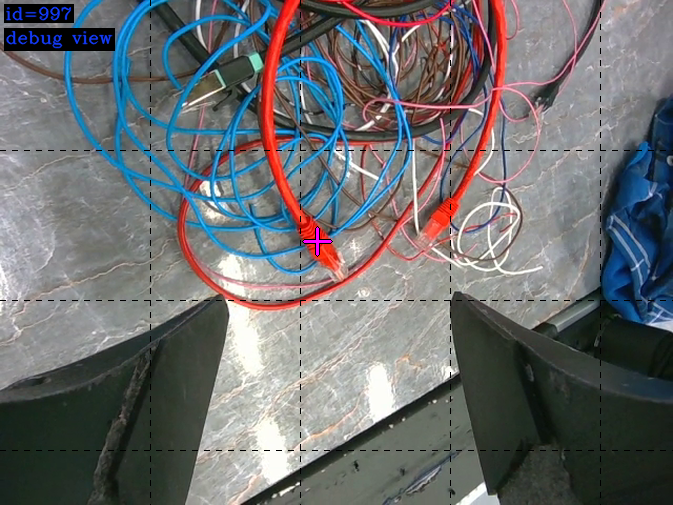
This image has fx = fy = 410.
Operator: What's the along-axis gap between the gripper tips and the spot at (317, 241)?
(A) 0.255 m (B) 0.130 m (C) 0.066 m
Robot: C
